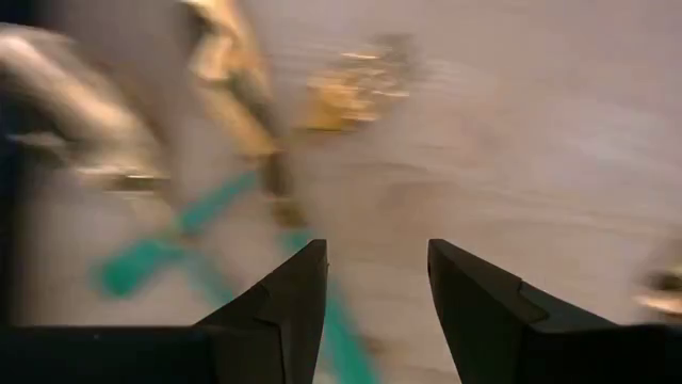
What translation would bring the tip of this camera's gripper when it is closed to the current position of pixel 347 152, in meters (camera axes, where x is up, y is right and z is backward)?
(0.038, -0.008, -0.043)

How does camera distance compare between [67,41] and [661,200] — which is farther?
[661,200]

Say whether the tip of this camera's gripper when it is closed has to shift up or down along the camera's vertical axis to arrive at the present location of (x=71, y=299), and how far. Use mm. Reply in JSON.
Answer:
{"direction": "down", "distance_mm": 30}

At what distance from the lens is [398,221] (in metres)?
0.16

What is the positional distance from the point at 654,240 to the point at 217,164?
0.21 meters

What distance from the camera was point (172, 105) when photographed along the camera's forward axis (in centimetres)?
14.7

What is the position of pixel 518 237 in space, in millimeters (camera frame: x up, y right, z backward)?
(-20, 82, -162)

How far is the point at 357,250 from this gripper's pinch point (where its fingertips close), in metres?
0.05

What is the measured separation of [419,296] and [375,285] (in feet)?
0.07

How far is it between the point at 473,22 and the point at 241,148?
0.371ft

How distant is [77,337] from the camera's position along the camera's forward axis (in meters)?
0.04

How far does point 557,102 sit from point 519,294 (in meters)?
0.12

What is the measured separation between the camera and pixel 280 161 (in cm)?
15.2

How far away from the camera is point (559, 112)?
153mm

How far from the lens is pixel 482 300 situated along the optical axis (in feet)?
0.23

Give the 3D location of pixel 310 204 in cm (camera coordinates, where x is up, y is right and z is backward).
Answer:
(-0.4, -1.5, -15.6)

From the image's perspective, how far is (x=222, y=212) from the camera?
0.510 ft

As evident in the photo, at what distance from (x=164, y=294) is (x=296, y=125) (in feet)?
0.33

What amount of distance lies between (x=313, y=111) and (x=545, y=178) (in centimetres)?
11.0

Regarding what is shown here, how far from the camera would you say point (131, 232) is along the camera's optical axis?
0.510 feet

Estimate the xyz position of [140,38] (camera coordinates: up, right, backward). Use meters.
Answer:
(0.065, -0.085, -0.142)

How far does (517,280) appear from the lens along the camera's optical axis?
7.6cm

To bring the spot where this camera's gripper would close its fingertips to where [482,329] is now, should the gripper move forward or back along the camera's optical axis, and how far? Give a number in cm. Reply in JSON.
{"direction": "back", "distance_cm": 3.8}
